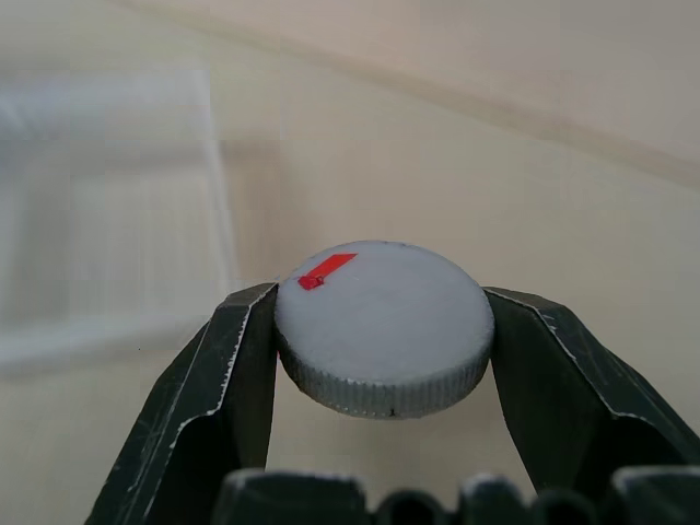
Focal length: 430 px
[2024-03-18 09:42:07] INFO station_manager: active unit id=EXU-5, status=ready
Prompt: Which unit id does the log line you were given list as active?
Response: EXU-5

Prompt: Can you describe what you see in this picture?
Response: A round white cap with ridged sides and a red mark on top is held between two dark gripper fingers, above a pale surface with a blurry clear container off to the left.

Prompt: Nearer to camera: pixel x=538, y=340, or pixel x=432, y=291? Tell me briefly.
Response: Pixel x=538, y=340 is nearer the lens.

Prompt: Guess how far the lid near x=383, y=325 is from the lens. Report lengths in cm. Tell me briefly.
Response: I'd estimate 8.7 cm.

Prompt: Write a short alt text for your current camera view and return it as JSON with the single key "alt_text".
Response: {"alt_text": "Two black gripper fingers holding a white ridged cap with a red mark over a pale surface"}

